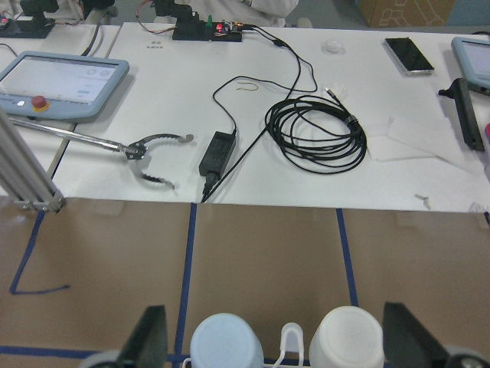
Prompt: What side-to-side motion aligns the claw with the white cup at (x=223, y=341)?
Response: 3.2 cm to the left

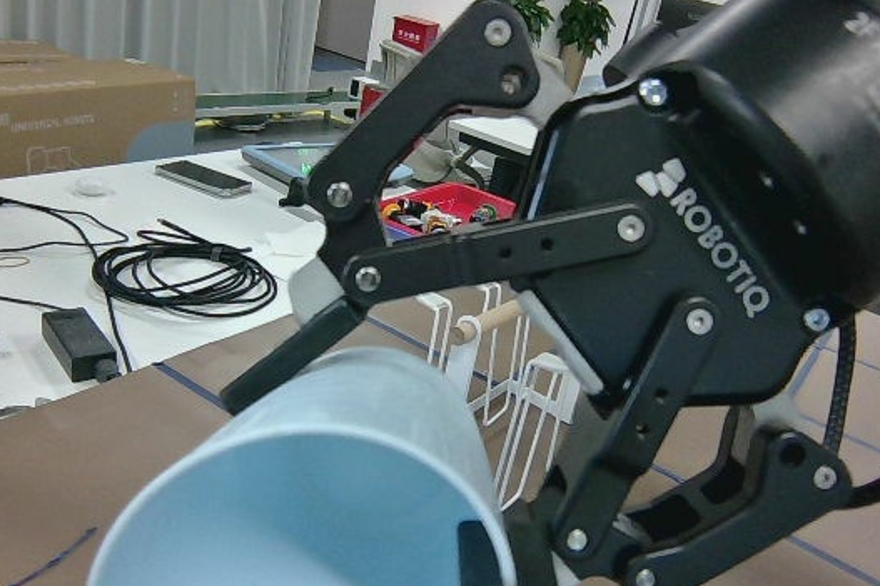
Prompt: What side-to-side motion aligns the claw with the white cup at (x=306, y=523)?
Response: 5.2 cm to the left

